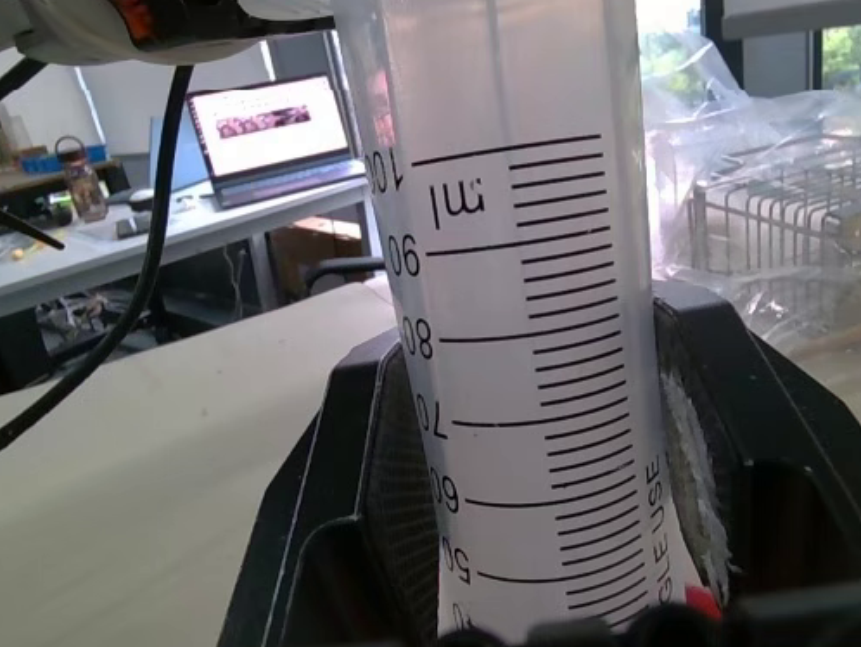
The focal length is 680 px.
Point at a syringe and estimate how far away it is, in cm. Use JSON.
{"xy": [484, 7], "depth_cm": 7.0}
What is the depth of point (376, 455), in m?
0.070
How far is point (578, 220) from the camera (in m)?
0.074
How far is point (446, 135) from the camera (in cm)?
7.2
